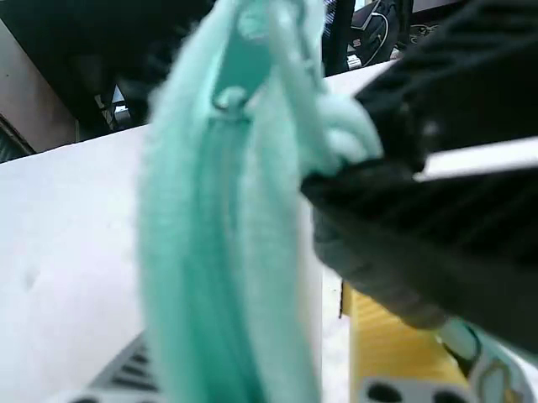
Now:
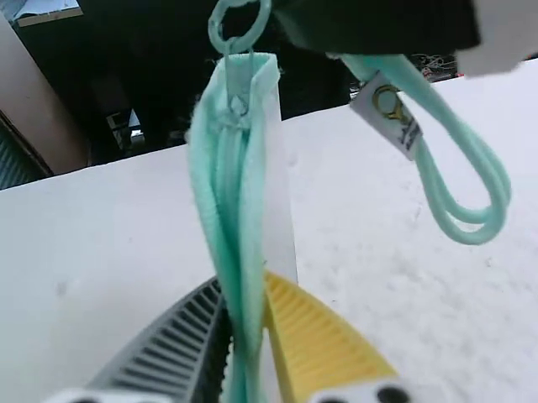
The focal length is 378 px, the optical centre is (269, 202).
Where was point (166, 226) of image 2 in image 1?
[147, 209]
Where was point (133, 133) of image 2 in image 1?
[117, 109]
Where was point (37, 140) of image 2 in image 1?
[19, 121]
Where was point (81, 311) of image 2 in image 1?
[51, 309]
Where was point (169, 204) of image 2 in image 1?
[151, 185]
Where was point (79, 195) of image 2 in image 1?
[52, 177]
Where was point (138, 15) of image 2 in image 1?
out of view
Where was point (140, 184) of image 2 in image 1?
[120, 163]
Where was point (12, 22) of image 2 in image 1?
out of view
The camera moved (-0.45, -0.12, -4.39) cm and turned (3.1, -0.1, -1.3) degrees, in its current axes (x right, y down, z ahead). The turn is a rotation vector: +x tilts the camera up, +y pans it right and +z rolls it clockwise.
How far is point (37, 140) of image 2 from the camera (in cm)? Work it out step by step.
Same point in image 1: (19, 121)
Lens distortion: small
With the camera's turn undone = (19, 121) rotated by (-3.1, 0.1, 1.3) degrees = (24, 137)
Shift in x = 24 − 37 = -13 px
Pixels from centre = 24 − 269 = -245 px
Depth = (focal length × move right − pixels from centre × move ahead) / shift = (378 × (-0.45) − (-245) × (-4.39)) / (-13) = (-170.1 − 1075.55) / (-13) = -1245.65 / (-13) = 95.8 cm
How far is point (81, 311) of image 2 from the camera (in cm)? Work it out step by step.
Same point in image 1: (51, 309)
Lens distortion: small
With the camera's turn undone = (51, 309) rotated by (-3.1, 0.1, 1.3) degrees = (46, 326)
Shift in x = 46 − 81 = -35 px
Pixels from centre = 46 − 269 = -223 px
Depth = (focal length × move right − pixels from centre × move ahead) / shift = (378 × (-0.45) − (-223) × (-4.39)) / (-35) = (-170.1 − 978.97) / (-35) = -1149.07 / (-35) = 32.8 cm
